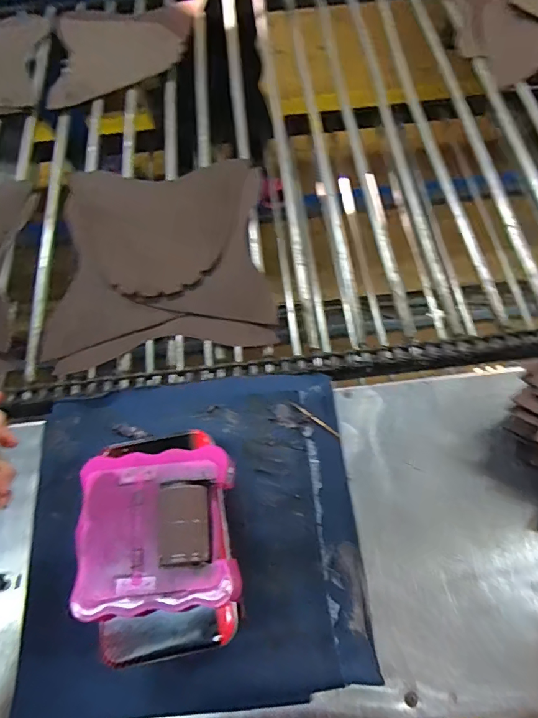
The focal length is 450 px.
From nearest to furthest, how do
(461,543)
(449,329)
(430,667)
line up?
(430,667) → (461,543) → (449,329)

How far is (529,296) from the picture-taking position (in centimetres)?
55.0

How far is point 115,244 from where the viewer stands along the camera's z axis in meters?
0.59

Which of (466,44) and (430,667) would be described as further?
(466,44)

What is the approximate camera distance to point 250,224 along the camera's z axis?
61.6 centimetres

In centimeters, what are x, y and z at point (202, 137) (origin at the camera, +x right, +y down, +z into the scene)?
(-10.5, -34.7, 70.2)

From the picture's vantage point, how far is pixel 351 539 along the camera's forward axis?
426mm

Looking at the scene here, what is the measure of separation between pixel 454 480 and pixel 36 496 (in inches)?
16.56

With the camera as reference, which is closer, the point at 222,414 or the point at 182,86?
the point at 222,414

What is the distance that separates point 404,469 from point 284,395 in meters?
0.15

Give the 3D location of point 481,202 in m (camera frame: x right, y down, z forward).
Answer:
(0.295, -0.217, 0.622)

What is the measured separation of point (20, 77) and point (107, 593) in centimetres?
99.1

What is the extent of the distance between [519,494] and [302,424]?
22.4 centimetres

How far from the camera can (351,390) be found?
493 millimetres

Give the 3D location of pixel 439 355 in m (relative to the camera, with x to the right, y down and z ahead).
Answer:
(0.201, -0.004, 0.526)

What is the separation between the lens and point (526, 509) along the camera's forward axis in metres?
0.43

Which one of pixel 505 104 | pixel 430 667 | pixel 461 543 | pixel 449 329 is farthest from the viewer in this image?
pixel 505 104

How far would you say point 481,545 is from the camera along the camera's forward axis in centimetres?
42.9

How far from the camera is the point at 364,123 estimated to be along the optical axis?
28.90 inches

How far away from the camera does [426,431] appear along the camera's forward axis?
0.47 metres

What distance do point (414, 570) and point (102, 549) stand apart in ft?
0.94

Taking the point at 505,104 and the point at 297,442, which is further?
the point at 505,104

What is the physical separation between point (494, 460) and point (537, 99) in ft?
2.02
